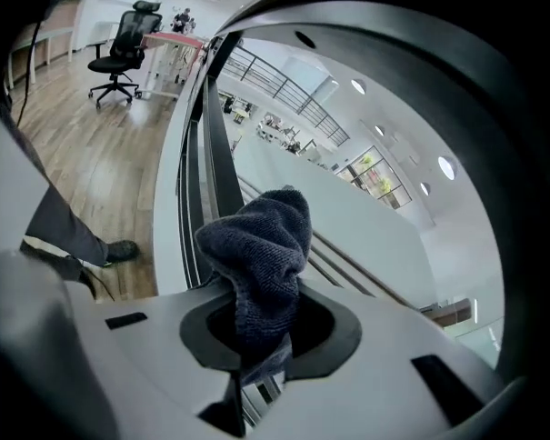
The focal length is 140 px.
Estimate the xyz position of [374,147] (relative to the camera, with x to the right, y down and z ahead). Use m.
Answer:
(4.909, -3.541, 5.399)

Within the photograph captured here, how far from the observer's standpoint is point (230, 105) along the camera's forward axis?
6294 mm

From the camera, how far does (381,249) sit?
1.103 m

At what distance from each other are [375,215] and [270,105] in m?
4.494

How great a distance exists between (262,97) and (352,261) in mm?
4711

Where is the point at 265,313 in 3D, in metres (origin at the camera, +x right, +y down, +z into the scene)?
(-0.007, 0.063, 0.084)

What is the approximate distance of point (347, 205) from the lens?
136.4cm

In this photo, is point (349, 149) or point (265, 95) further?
point (349, 149)

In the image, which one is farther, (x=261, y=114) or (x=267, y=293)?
(x=261, y=114)

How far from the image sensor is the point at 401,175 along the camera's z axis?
4549 mm

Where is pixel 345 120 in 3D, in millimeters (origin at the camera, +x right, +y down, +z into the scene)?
(3383, -4730, 5199)

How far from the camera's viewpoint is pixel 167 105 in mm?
978

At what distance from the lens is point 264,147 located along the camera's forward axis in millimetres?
2468

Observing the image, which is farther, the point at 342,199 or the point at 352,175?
the point at 352,175

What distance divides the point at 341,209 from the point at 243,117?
7.652 meters

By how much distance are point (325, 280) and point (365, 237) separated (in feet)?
2.205

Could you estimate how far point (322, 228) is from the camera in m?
1.588

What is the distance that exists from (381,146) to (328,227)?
646.5 centimetres

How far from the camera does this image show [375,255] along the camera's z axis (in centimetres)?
113.8

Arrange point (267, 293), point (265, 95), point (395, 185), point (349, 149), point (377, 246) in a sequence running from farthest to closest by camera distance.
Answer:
point (349, 149), point (395, 185), point (265, 95), point (377, 246), point (267, 293)

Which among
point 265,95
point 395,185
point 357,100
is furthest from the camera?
point 395,185

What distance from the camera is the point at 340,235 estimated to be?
142.1 centimetres

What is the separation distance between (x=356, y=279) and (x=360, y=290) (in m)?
0.121
